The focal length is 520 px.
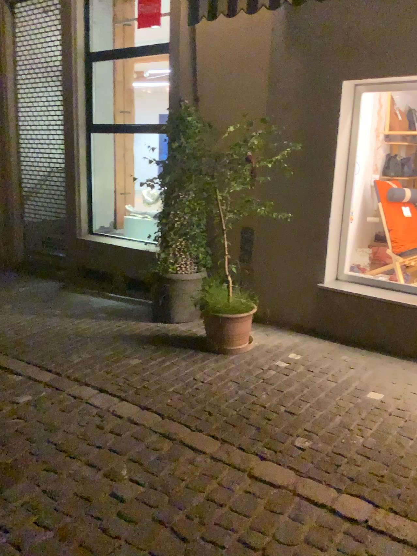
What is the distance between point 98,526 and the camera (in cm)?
236

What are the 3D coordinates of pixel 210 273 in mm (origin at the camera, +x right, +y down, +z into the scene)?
(20, -35, 4705)

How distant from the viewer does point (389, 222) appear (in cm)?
479

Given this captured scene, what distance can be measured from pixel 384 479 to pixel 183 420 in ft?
4.03

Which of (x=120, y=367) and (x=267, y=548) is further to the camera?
(x=120, y=367)

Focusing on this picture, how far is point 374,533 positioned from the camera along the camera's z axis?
236cm

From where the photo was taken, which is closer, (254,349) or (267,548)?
(267,548)

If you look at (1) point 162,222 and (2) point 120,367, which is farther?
(1) point 162,222

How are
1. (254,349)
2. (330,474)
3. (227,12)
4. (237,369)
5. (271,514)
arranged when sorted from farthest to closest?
(254,349)
(237,369)
(227,12)
(330,474)
(271,514)

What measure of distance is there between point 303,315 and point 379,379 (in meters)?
1.18

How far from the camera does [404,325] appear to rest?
168 inches

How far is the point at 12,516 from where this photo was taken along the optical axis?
2382 mm

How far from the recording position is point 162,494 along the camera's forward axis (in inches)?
103

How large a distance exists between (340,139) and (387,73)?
62 cm

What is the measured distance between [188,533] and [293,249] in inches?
120

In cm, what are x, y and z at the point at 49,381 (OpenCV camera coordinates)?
(-119, 77, 387)

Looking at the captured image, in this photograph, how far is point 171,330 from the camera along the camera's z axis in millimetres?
4811

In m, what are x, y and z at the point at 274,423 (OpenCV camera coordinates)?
(0.41, 0.91, 3.28)

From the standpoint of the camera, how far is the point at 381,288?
4555mm

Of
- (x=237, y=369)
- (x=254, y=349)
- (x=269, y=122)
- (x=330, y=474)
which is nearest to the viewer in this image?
(x=330, y=474)

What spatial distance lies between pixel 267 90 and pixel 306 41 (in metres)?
0.53

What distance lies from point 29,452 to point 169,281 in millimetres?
2184

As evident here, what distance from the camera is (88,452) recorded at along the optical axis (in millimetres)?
2944
